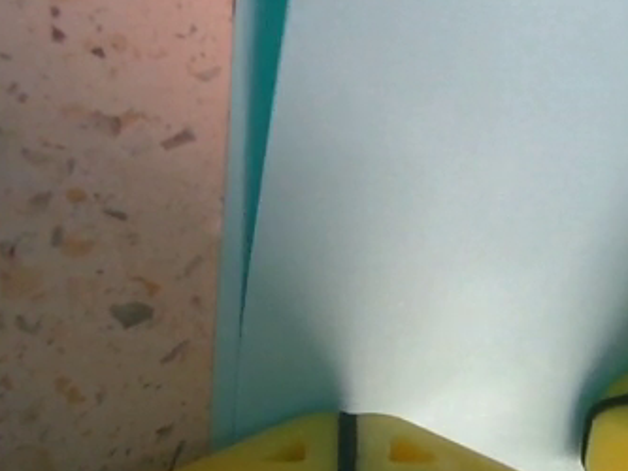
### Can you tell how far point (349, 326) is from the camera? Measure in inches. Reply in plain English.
The camera is 3.6 inches from point (349, 326).

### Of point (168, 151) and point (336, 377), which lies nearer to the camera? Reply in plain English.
Point (168, 151) is in front.

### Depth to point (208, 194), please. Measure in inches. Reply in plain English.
Maybe 2.9 inches.

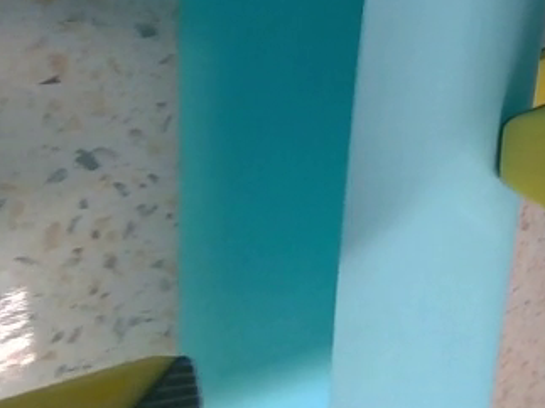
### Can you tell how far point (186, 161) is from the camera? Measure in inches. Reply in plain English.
The camera is 5.5 inches from point (186, 161).

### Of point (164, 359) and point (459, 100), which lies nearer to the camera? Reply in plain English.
Point (164, 359) is in front.

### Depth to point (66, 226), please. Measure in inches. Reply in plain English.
Maybe 5.0 inches.

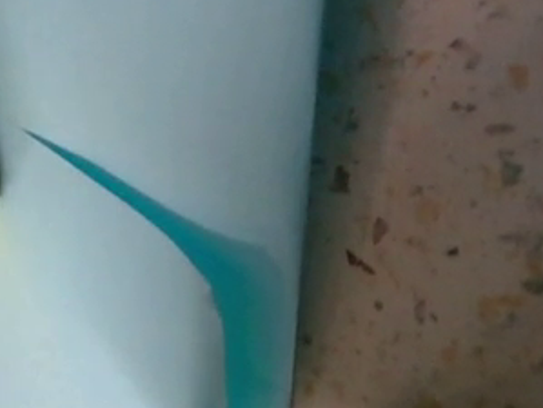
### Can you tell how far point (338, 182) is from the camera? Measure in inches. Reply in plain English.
The camera is 3.3 inches from point (338, 182).

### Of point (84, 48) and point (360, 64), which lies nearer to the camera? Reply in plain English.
Point (360, 64) is in front.

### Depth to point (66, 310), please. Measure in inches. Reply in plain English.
Maybe 5.0 inches.

